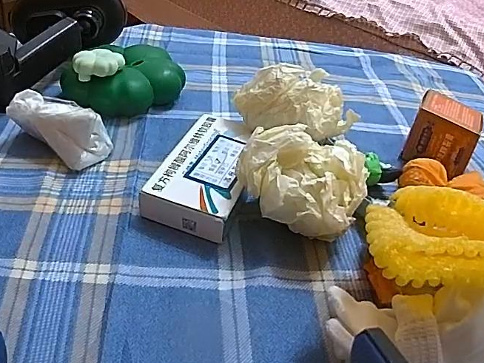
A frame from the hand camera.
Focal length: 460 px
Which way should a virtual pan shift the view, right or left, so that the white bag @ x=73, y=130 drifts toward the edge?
right

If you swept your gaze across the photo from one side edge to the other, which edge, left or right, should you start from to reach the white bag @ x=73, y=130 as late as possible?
right

